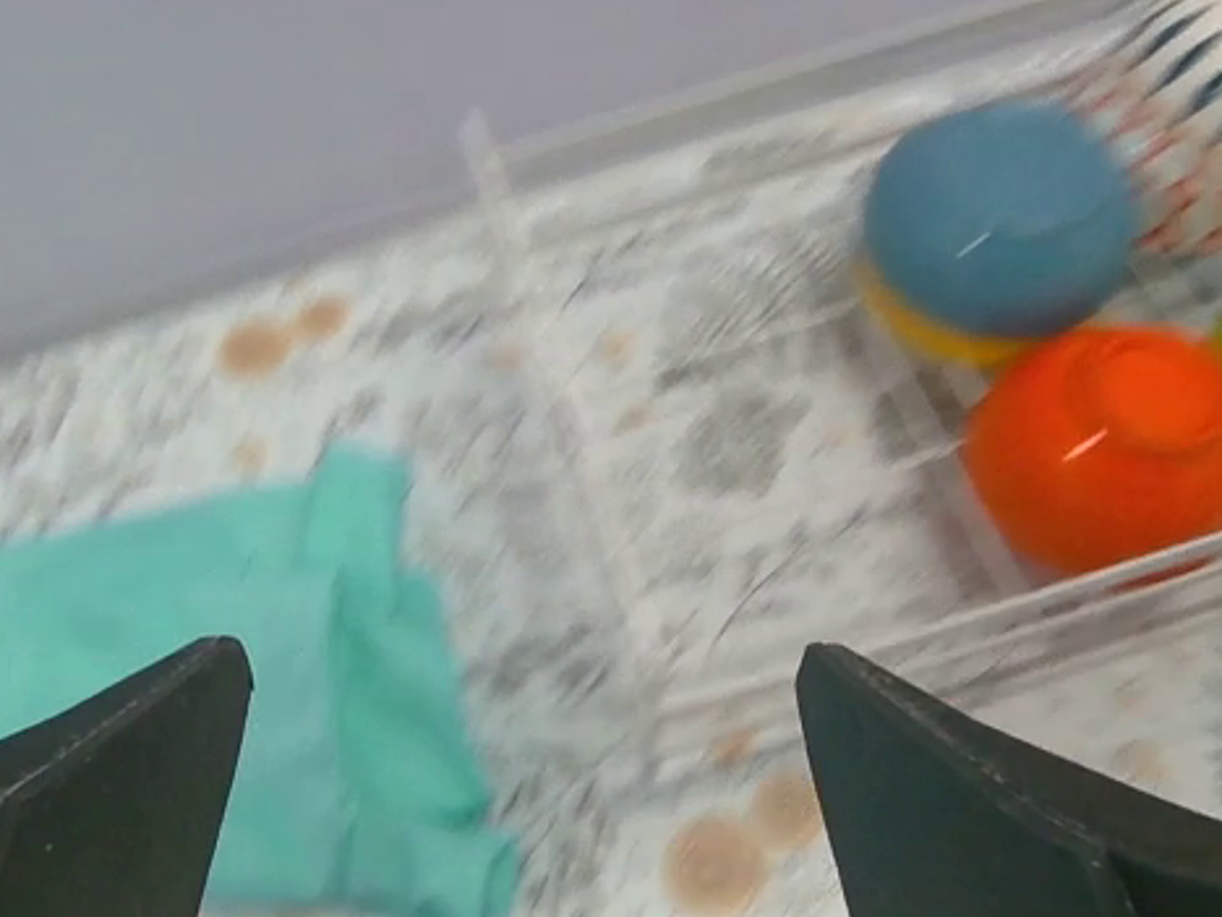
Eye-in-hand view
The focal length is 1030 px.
**Please work out how wide the blue bowl at column 1001, row 210 is.
Options: 0.11 meters | 0.07 meters**
0.11 meters

**what depth is the blue bowl at column 1001, row 210 at
Options: 0.22 meters | 0.76 meters | 0.41 meters | 1.40 meters**
0.41 meters

**Next, the distance between the teal cloth at column 356, row 811 and the blue bowl at column 1001, row 210.
Options: 0.16 meters | 1.66 meters | 0.76 meters | 0.35 meters**
0.35 meters

